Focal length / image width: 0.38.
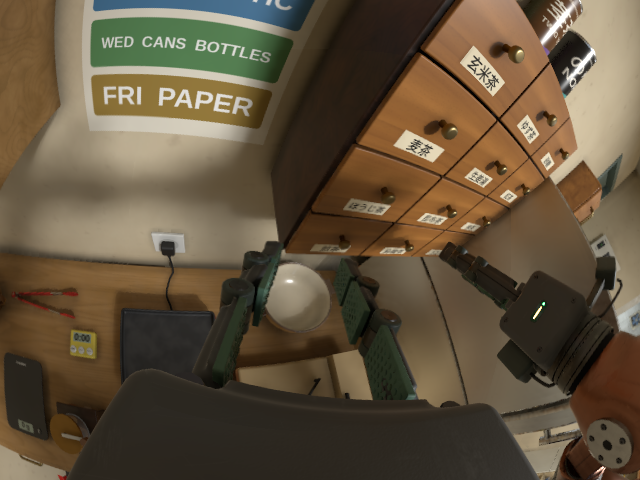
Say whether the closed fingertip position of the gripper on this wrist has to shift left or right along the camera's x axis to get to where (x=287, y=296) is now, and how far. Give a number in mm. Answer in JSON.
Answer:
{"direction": "left", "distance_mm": 91}

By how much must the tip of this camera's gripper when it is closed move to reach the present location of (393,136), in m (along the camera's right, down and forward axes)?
(0.072, -0.116, 0.026)

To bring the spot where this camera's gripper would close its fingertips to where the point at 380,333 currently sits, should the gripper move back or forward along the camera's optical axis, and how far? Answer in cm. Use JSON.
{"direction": "back", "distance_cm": 6.3}

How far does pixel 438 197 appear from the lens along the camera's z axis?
0.29 meters

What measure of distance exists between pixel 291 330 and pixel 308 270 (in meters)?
0.20

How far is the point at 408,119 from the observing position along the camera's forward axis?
0.18 metres

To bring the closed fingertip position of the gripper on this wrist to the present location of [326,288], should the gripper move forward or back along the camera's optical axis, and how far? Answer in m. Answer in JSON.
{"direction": "forward", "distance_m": 0.548}

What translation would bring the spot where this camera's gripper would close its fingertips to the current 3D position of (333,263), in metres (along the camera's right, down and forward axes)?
(0.054, 0.056, 0.673)

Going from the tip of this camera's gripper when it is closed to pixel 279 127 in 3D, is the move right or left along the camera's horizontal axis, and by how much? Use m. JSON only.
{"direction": "left", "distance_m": 0.055}

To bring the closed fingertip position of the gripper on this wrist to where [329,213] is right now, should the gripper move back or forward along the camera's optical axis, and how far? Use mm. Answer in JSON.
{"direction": "forward", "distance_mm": 117}

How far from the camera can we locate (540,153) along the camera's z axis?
0.782 feet

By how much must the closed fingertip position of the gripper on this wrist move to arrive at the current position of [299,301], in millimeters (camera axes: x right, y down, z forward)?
(-55, 163, 560)

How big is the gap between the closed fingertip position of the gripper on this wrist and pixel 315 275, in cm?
56.9

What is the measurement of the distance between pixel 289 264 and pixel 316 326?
19.5 cm

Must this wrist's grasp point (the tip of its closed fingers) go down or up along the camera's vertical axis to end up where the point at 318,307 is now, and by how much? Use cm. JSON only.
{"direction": "down", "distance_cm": 18.0}

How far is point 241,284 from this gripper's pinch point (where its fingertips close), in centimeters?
6.8

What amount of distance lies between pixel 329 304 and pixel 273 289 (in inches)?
6.75

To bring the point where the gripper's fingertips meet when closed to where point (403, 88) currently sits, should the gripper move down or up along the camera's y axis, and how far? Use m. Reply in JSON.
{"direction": "up", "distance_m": 0.140}

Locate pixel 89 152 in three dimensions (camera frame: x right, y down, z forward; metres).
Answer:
(-0.387, -0.147, 0.259)

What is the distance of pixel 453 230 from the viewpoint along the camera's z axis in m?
0.40
